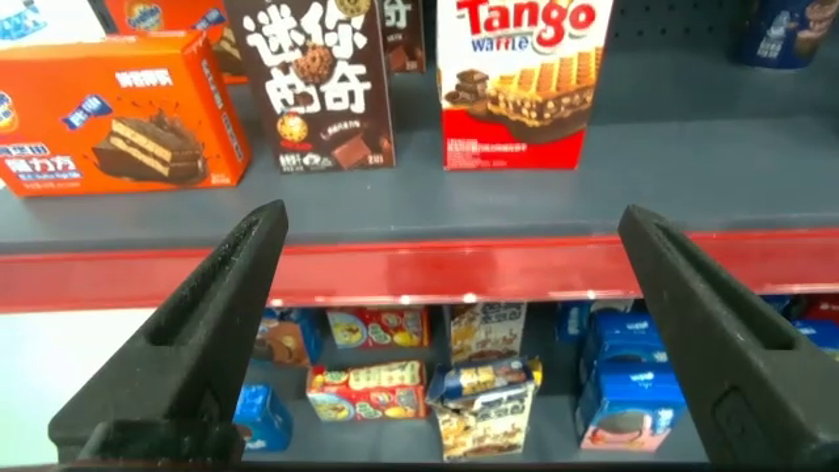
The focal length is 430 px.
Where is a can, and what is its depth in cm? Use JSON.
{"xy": [788, 24], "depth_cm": 36.6}
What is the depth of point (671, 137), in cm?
32.2
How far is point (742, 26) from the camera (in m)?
0.413
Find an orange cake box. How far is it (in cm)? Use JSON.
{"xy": [121, 122], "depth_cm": 26.8}
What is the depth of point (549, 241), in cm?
25.7
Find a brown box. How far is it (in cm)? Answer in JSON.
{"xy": [310, 39], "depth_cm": 25.4}
